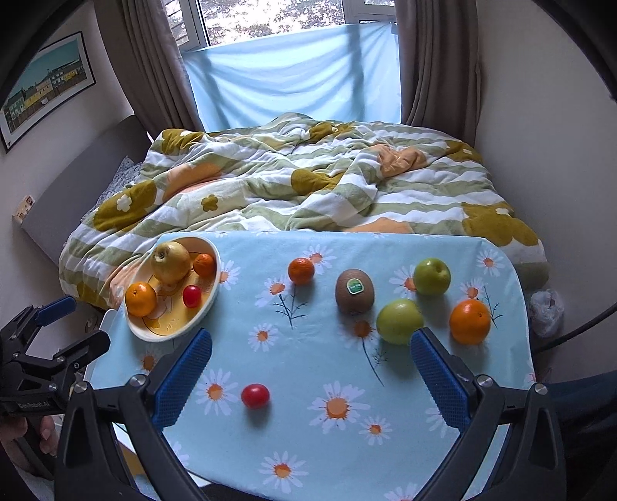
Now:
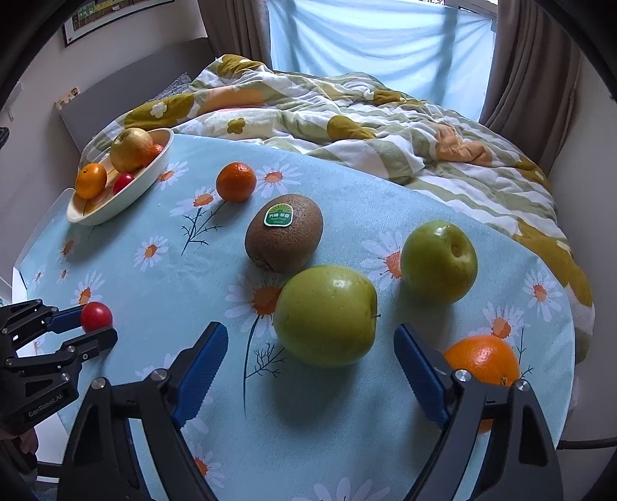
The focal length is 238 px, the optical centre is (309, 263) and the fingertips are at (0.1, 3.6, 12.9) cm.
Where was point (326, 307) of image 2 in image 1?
[406, 318]
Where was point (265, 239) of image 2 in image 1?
[356, 301]
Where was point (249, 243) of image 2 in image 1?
[342, 306]
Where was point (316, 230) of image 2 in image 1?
[371, 285]
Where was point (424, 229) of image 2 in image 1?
[421, 266]
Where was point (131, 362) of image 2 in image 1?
[299, 405]
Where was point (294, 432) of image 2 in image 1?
[409, 379]
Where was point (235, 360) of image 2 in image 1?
[364, 365]
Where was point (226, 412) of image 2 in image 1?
[374, 390]
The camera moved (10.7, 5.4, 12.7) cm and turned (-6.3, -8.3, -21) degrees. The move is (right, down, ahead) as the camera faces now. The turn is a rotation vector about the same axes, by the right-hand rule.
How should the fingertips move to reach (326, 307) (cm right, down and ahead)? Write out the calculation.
In image 1: (406, 318)
Lens distortion: too large to triangulate
Depth ≈ 10.1 cm
Right of the camera = (x - centre x) × depth / focal length = (326 - 309) × 10.1 / 238 = 0.7 cm
Down from the camera = (y - centre y) × depth / focal length = (307 - 263) × 10.1 / 238 = 1.9 cm
From the fingertips = (right, down, depth) - fingertips = (0.7, 1.9, 10.1) - (0.1, 3.6, 12.9) = (0.6, -1.7, -2.8) cm
Between the fingers? no
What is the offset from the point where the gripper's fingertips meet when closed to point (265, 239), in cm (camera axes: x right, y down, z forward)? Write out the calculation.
In image 1: (356, 301)
Lens distortion: small
With the camera's turn undone = (356, 301) rotated by (6.3, 8.3, 21) degrees = (379, 297)
Shift in x = 379 - 265 = 114 px
Pixels from centre = 379 - 309 = 70 px
Depth = (focal length × move right - pixels from centre × move ahead) / shift = (238 × 10.7 - 70 × 12.7) / 114 = (2546.6 - 889) / 114 = 1657.6 / 114 = 14.5 cm
Right of the camera = (x - centre x) × depth / focal length = (265 - 309) × 14.5 / 238 = -2.7 cm
Down from the camera = (y - centre y) × depth / focal length = (239 - 263) × 14.5 / 238 = -1.5 cm
From the fingertips = (right, down, depth) - fingertips = (-2.7, -1.5, 14.5) - (0.1, 3.6, 12.9) = (-2.8, -5.1, 1.6) cm
Between the fingers? no
